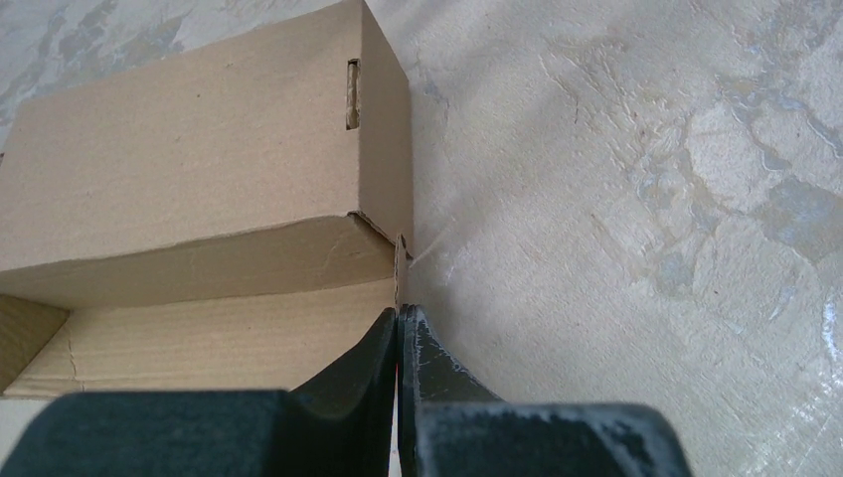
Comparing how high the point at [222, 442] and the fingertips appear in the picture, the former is lower.
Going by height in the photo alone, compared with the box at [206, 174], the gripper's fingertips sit lower.
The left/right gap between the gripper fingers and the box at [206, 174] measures 7 cm left.
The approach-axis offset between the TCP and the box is 4 cm.
